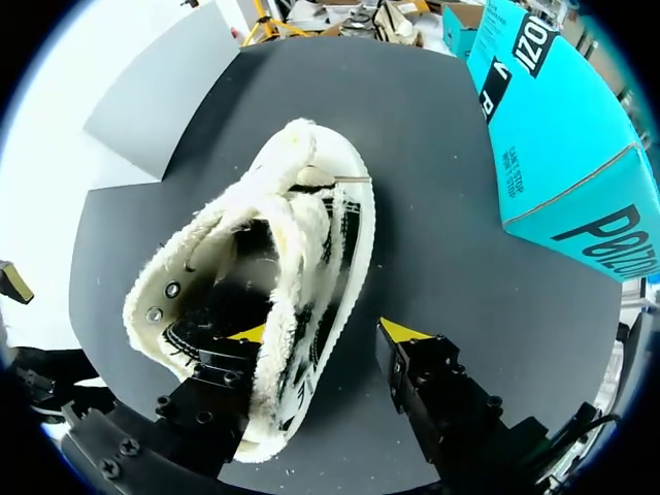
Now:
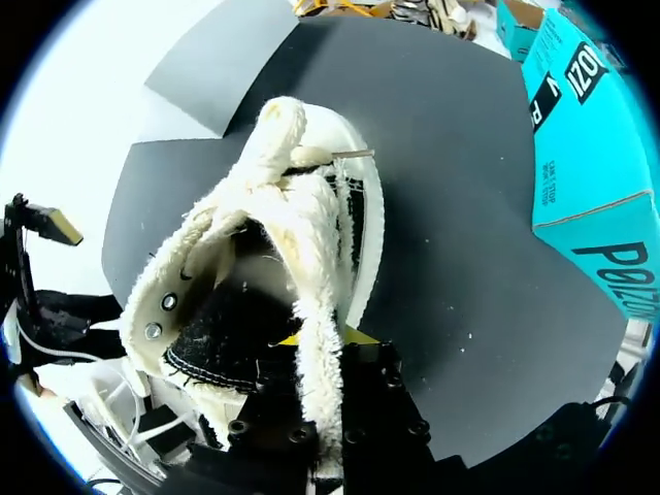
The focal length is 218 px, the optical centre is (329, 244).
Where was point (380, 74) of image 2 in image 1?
[316, 92]
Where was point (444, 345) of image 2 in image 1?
hidden
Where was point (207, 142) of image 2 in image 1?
[152, 186]
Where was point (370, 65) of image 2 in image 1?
[306, 84]
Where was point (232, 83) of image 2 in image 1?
[170, 121]
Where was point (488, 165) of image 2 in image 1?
[443, 167]
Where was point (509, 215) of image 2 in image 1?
[477, 216]
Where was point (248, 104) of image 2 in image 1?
[187, 143]
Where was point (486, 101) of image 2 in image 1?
[433, 100]
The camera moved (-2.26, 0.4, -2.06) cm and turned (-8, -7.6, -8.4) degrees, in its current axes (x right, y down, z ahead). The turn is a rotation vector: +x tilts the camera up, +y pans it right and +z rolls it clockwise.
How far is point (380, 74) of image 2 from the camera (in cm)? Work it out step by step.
Same point in image 1: (316, 92)
Lens distortion: too large to triangulate
Estimated depth ≈ 19.7 cm
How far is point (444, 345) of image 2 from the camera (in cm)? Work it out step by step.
Same point in image 1: hidden, so can't triangulate
Estimated depth ≈ 16.3 cm
